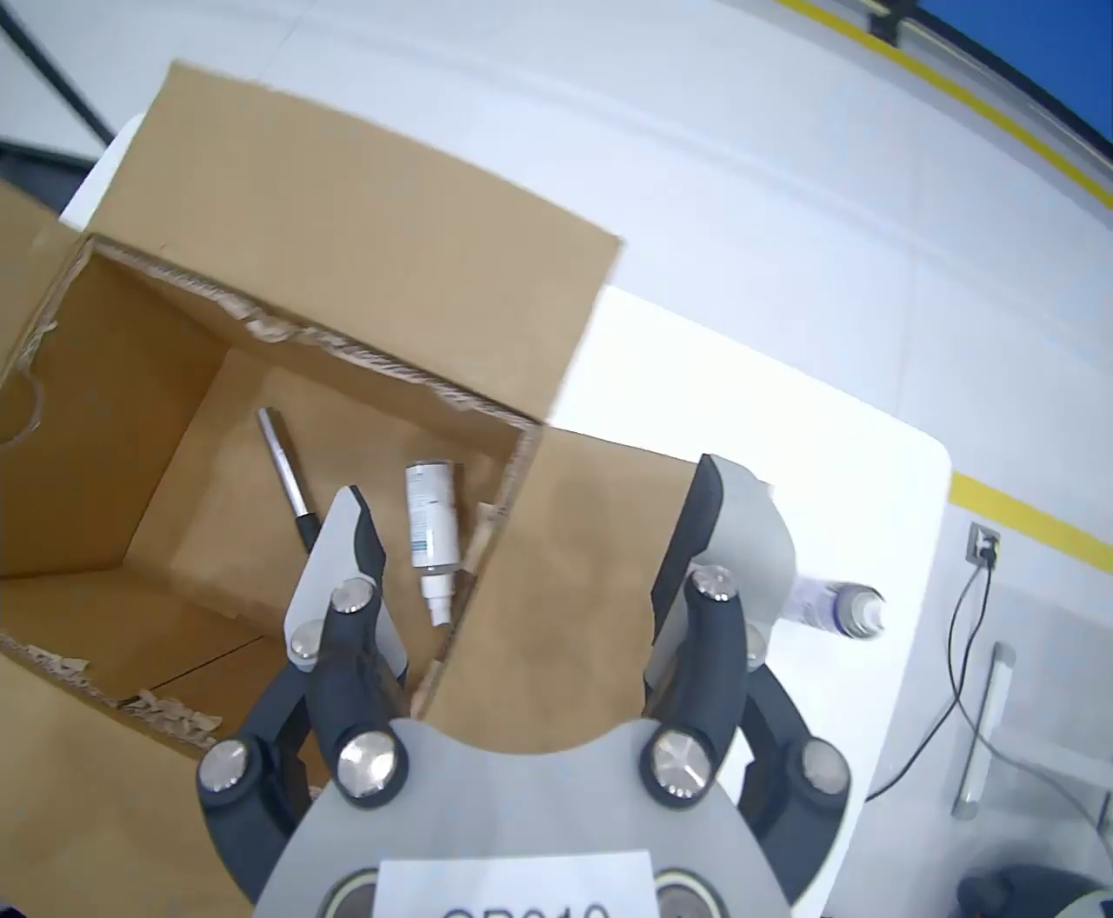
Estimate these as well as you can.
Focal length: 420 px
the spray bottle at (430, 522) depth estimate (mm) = 341
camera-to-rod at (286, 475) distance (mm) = 358
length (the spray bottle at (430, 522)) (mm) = 134
